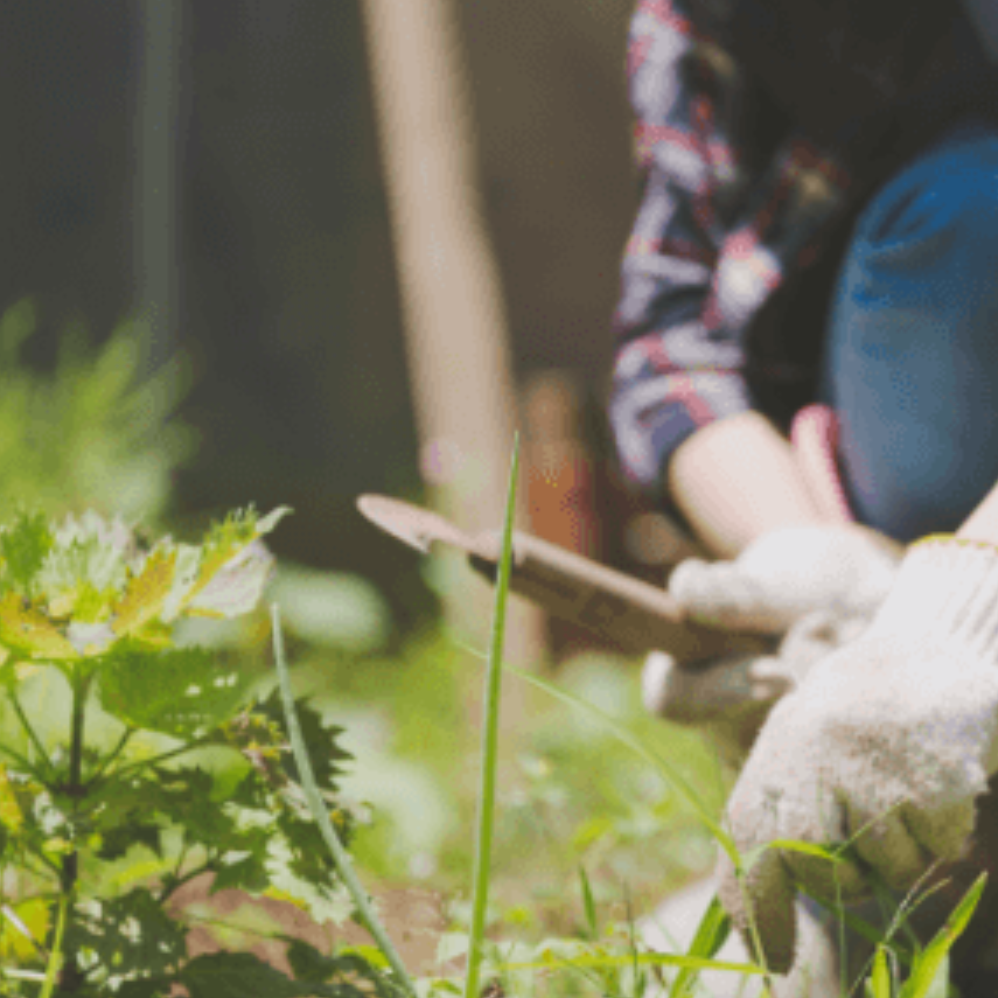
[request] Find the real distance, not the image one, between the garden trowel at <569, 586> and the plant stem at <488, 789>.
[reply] approx. 163 millimeters
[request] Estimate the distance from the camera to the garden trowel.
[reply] approx. 859 millimeters
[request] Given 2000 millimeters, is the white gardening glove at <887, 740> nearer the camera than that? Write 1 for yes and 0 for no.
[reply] 1
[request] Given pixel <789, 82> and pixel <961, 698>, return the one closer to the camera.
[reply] pixel <961, 698>
